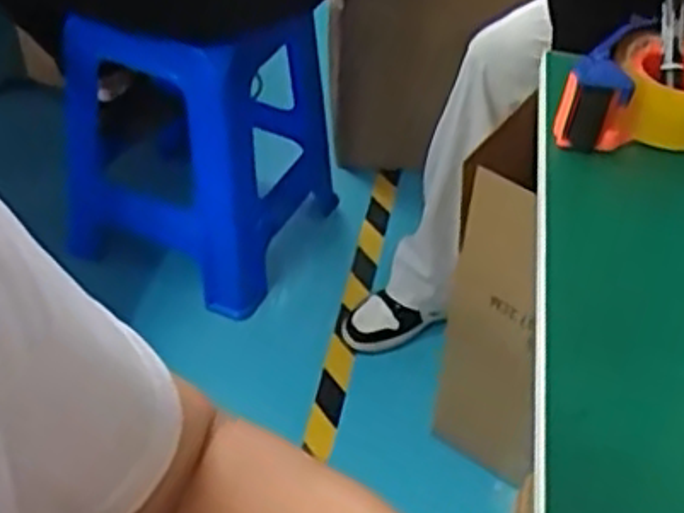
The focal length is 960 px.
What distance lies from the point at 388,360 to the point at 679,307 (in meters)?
0.87

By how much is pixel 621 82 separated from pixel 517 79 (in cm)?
66.5

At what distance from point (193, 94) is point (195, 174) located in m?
0.19

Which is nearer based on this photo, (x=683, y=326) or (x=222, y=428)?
(x=222, y=428)

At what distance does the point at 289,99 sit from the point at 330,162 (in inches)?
7.02

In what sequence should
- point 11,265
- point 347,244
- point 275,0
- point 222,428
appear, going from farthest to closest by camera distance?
1. point 347,244
2. point 275,0
3. point 222,428
4. point 11,265

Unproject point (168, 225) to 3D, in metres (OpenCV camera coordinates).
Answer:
(-0.290, -0.052, 1.615)

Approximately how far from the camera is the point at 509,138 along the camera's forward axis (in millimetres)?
1048

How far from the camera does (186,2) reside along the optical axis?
5.099 ft

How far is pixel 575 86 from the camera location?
0.68 metres

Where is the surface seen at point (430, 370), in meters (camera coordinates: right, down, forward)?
(0.144, 0.185, 1.554)

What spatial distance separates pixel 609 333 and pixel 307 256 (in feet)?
3.63

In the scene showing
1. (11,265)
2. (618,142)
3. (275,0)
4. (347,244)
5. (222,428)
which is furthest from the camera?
(347,244)

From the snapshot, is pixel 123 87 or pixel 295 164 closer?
pixel 123 87

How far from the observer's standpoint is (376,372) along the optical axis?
5.236 ft

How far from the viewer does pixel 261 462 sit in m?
0.41

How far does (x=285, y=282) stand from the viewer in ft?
5.83

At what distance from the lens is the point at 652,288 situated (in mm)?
750

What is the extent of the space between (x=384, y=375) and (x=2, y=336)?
129.8 centimetres

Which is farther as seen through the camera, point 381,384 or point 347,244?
point 347,244

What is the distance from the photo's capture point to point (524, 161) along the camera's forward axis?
1.04 metres

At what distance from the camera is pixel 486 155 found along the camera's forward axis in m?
1.09

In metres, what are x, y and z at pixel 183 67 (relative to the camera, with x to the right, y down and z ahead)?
(-0.230, -0.275, 1.393)
